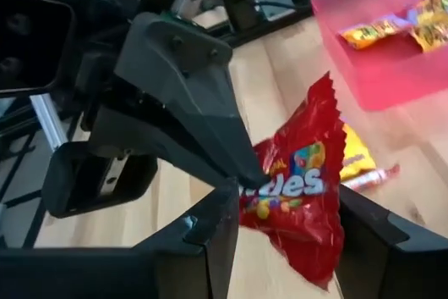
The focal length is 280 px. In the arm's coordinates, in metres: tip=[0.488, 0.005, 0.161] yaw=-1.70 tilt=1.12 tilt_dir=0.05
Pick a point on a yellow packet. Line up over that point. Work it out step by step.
Yellow packet: at (434, 35)
Where the gripper would land: (284, 192)
Gap right in the image ≈ 0.163 m
Gap up in the image ≈ 0.251 m
Image right, in the arm's axes = (cos(yaw), sin(yaw)) = (cos(-1.70), sin(-1.70)) = (-0.129, -0.992)
Image up, in the arm's axes = (-sin(yaw), cos(yaw)) = (0.992, -0.129)
Move = gap right · image right + gap up · image up = 0.163 · (-0.129, -0.992) + 0.251 · (0.992, -0.129) = (0.228, -0.194) m
Target = tip + move = (0.488, 0.005) + (0.228, -0.194) = (0.716, -0.189) m
Distance to move = √(0.228² + (-0.194)²) = 0.299 m
Already lined up (within 0.02 m)? 0.299 ≥ 0.02, so no
